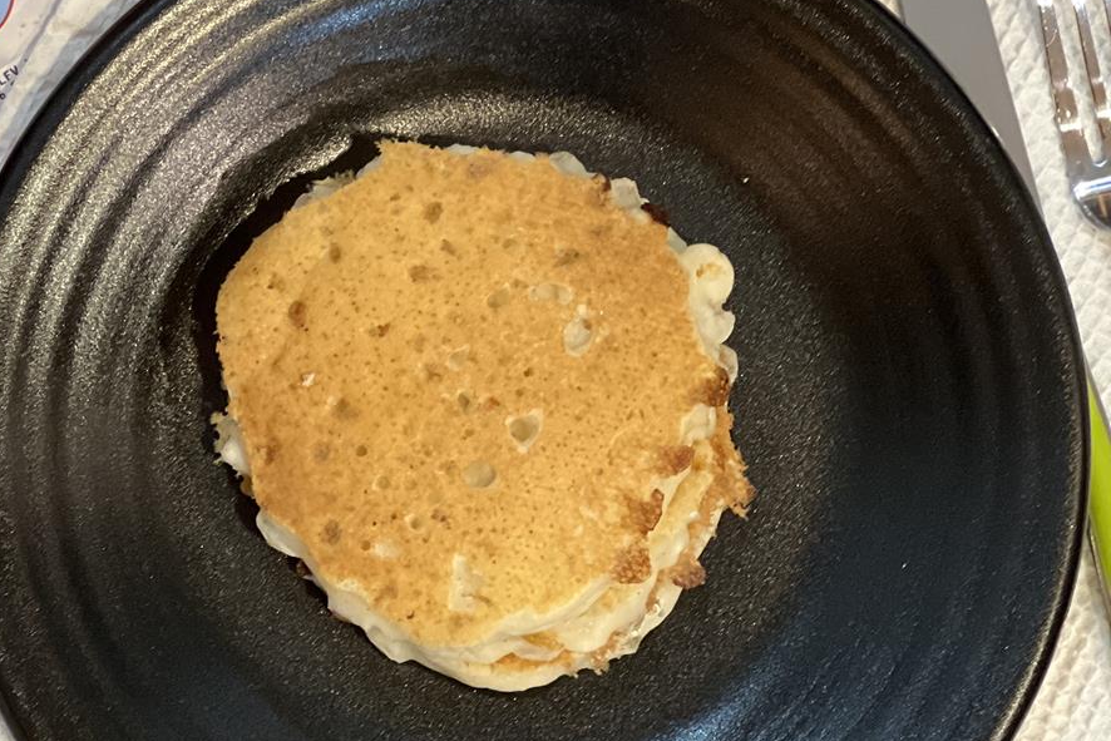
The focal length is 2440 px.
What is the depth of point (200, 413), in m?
0.544
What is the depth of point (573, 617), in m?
0.526
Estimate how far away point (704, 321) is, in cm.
53.8
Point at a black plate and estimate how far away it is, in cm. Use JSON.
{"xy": [790, 596], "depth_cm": 53.7}
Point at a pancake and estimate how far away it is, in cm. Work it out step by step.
Location: (485, 408)
Edges: (321, 183), (646, 632)
Size in pixels = sqrt((646 - 321)**2 + (632 - 183)**2) = 554 px
Real size ~ 12.0 cm
Distance = focal length * real size / size in pixels = 2440 * 12.0 / 554 = 52.9 cm
